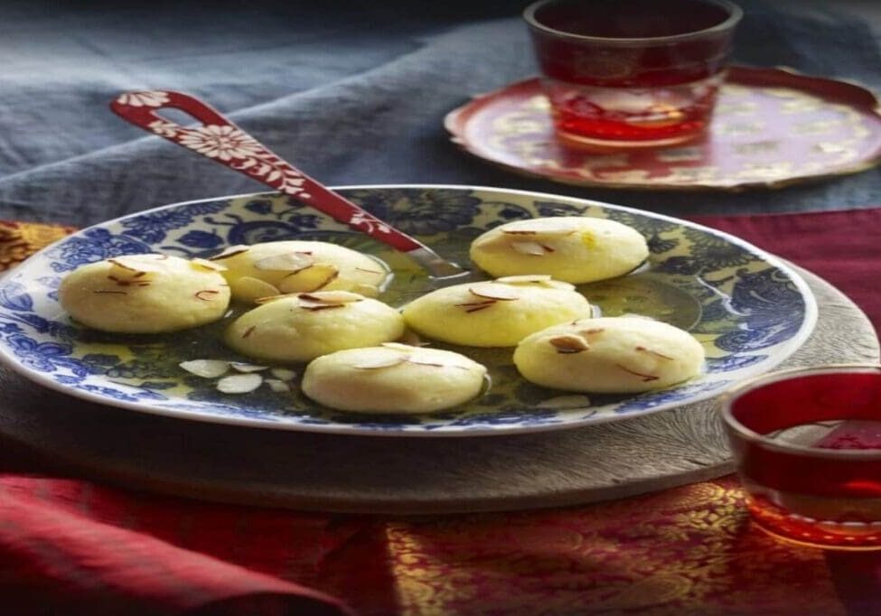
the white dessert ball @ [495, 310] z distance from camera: 74.1 cm
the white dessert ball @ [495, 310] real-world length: 5.6 cm
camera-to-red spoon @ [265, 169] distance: 86.8 cm
